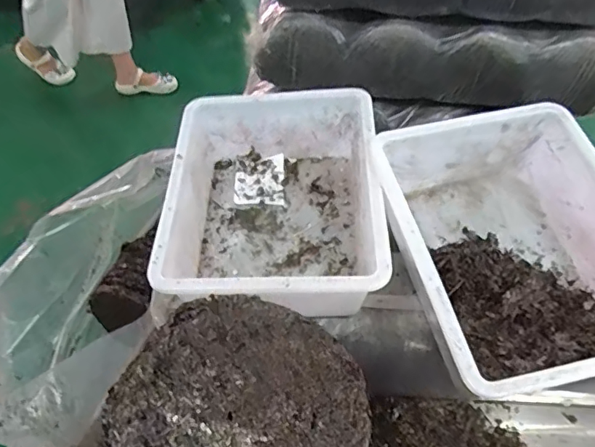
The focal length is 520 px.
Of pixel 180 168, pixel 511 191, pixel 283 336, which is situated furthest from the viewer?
pixel 511 191

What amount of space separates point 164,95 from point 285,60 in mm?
1194

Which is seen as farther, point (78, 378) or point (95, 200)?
point (95, 200)

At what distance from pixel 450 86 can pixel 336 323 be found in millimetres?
798

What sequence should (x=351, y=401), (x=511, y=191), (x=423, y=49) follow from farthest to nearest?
(x=423, y=49)
(x=511, y=191)
(x=351, y=401)

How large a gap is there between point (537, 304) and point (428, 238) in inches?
6.52

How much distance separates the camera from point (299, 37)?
4.035 ft

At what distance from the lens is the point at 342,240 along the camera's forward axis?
2.477 ft

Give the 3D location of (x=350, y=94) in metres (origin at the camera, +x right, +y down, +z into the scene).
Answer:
(0.078, -0.190, 0.816)

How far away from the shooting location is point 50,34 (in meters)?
2.136

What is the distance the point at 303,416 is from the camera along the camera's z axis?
39.7cm

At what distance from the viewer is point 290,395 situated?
408 millimetres

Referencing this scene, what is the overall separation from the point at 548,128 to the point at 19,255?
0.998 metres

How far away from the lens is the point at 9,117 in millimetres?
2187

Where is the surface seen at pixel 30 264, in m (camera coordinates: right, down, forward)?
(-0.564, 0.088, 1.071)

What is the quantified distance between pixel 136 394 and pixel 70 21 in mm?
2074

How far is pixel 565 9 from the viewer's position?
3.763 feet

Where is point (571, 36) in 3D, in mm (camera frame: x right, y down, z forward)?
(585, -395, 1200)

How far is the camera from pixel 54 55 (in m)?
2.248

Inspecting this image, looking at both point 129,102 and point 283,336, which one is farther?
point 129,102

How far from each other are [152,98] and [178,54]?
229 mm

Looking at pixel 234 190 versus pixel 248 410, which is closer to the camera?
pixel 248 410

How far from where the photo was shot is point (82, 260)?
43.04 inches
